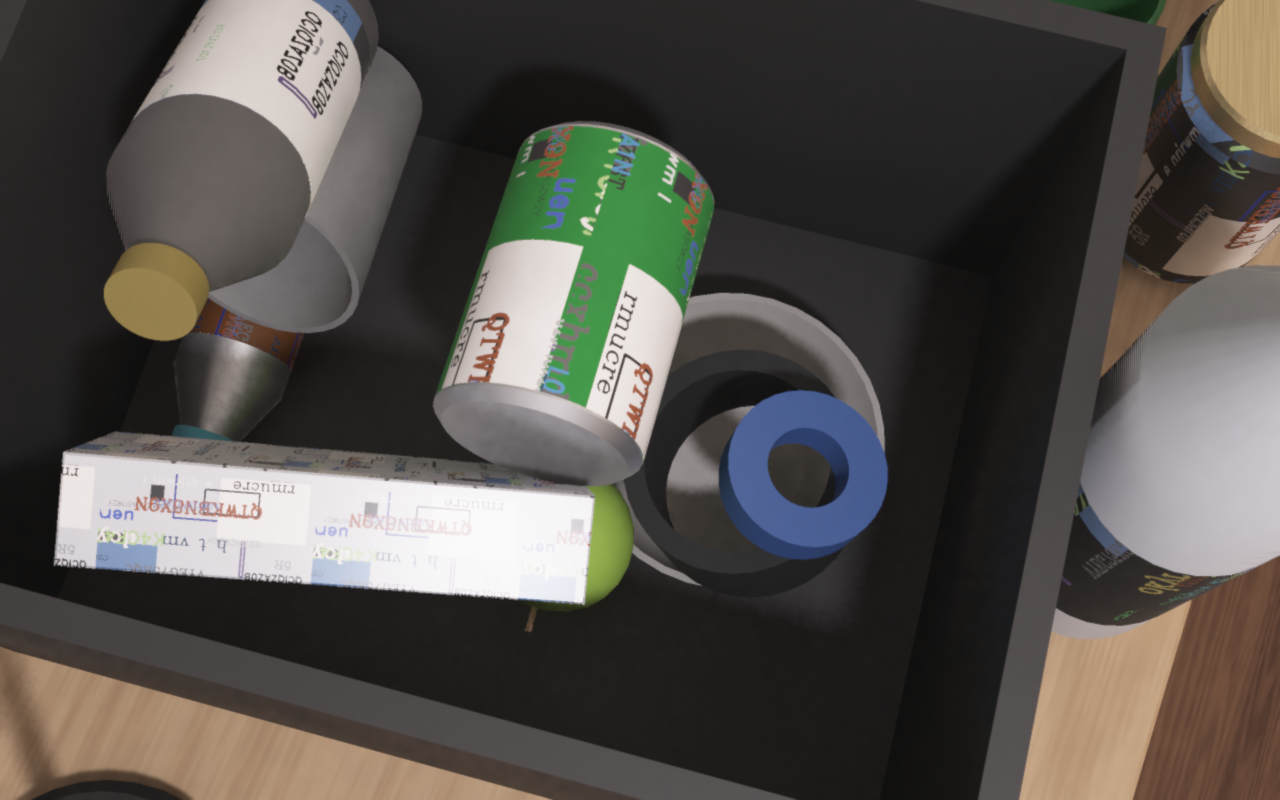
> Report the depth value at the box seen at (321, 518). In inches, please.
around 20.7 inches
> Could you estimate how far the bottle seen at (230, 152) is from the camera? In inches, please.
around 20.7 inches
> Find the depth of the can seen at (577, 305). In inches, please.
around 20.4 inches
